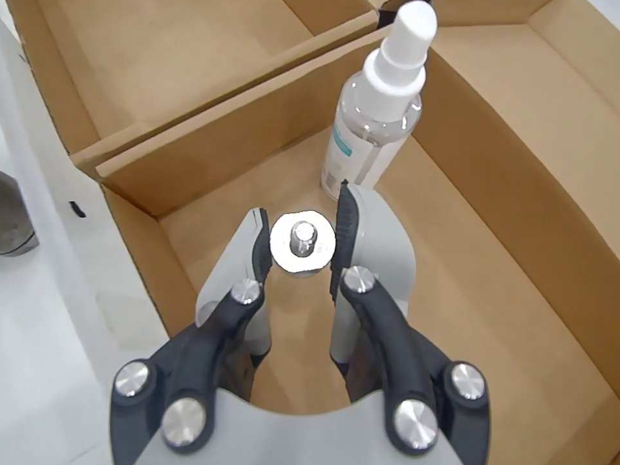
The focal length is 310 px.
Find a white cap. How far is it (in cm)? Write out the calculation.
Location: (394, 69)
Opposite edges: (383, 120), (411, 1)
Size in the image = √((411 - 383)² + (120 - 1)²) = 122 px
Physical size ≈ 4.6 cm
Depth = focal length · physical size / size in the image = 310 · 4.6 / 122 = 11.7 cm
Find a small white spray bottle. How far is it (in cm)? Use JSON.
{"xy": [380, 102], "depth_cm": 12.9}
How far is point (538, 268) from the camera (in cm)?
20.7
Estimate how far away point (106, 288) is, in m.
0.127
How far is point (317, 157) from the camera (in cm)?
24.1
